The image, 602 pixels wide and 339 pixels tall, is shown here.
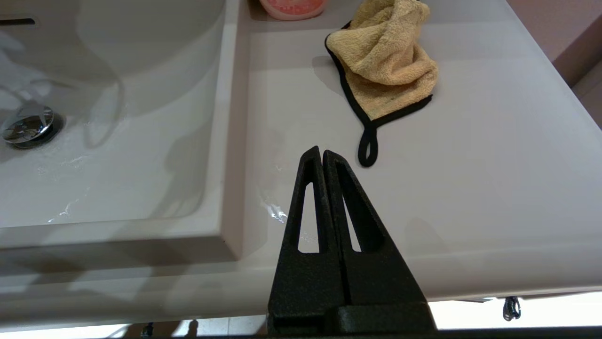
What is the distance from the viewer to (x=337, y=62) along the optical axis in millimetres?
369

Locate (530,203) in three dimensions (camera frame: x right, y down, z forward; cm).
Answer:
(20.8, 3.1, 27.4)

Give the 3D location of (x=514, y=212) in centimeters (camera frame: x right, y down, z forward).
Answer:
(19.1, 3.9, 27.1)

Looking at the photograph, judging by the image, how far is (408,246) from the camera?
0.26m

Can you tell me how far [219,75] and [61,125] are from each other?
0.878 feet

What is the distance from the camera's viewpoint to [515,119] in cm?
32.3

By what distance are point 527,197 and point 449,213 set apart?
0.08 metres

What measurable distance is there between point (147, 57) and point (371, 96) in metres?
0.30

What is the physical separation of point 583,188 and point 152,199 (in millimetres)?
416

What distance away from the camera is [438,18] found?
0.42m

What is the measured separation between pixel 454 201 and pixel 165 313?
0.27 meters

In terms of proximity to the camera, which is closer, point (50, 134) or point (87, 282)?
point (87, 282)

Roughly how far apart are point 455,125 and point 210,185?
25.9 centimetres

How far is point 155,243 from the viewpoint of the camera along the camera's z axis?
0.725ft

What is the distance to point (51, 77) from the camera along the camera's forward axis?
1.437 ft

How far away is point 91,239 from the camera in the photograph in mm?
216

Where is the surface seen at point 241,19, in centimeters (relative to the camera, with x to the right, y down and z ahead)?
(-7.2, -17.4, 35.0)

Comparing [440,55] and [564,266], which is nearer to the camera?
[564,266]

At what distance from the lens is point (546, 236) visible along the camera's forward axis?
0.26m

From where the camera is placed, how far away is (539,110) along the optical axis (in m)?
0.33

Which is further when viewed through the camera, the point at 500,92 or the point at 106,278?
the point at 500,92
